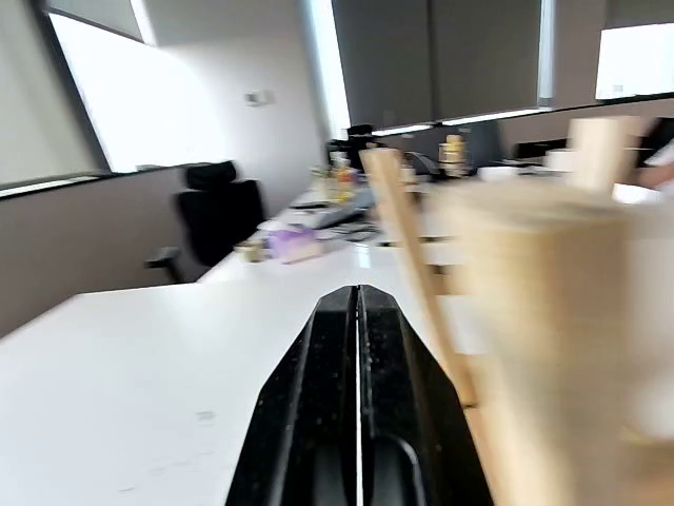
Estimate the distance from the camera to the spot at (x=286, y=233).
=> Roughly 70.9 centimetres.
Not the pixel distance, the real one: how far is the spot at (x=43, y=99) from the spot at (x=340, y=345)?
=> Roughly 192.0 centimetres.
How far away from the viewer does the spot at (x=400, y=205) sit?
=> Roughly 21.4 centimetres.
Estimate depth: the spot at (x=340, y=345).
=> Roughly 6.6 centimetres.
Estimate how far from the lens the spot at (x=43, y=99) is.
=> Roughly 131.0 centimetres.
Tell me how far into the scene the spot at (x=271, y=263) sits, measured from the camera.
=> Roughly 74.6 centimetres.
How much distance separates the camera from the spot at (x=638, y=235)?
=> Roughly 8.9 centimetres.
what depth is the spot at (x=50, y=71) at
=> Roughly 134.5 centimetres.
